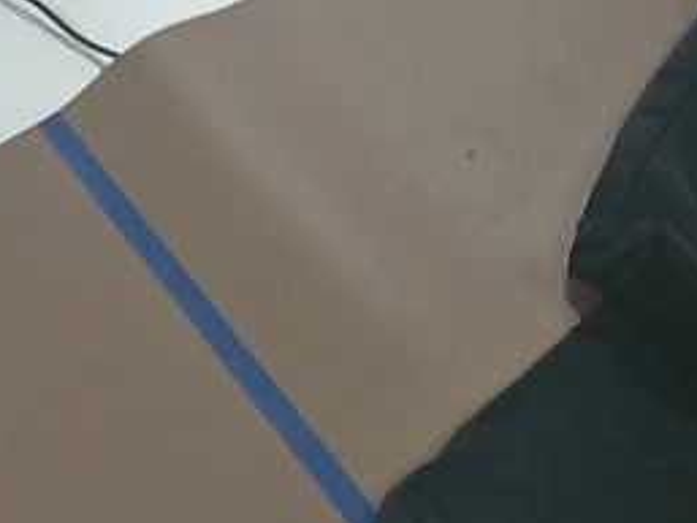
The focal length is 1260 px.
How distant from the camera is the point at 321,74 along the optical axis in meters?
0.502

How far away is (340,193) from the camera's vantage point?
18.68 inches

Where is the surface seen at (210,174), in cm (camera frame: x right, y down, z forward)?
(-5.3, -3.3, 47.8)

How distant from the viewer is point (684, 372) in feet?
1.413

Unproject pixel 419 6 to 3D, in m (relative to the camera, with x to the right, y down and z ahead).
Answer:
(0.029, -0.105, 0.519)

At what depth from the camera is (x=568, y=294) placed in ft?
1.490

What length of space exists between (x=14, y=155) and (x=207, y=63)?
0.276ft

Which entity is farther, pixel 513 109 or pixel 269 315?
pixel 513 109

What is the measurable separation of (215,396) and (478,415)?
9.0 centimetres

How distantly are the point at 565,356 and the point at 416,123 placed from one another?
0.112 metres

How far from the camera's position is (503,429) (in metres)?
0.426

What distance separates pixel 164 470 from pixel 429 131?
0.545 ft

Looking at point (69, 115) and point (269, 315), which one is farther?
point (69, 115)

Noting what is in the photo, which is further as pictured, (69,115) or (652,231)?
(69,115)

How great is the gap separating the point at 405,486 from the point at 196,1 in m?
0.336

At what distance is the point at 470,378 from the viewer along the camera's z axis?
0.438 meters

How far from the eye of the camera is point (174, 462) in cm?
42.3

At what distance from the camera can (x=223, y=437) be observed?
1.403 ft

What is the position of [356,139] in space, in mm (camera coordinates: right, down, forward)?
(3, -47, 487)

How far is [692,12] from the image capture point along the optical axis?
0.518 m

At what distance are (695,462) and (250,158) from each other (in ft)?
0.639
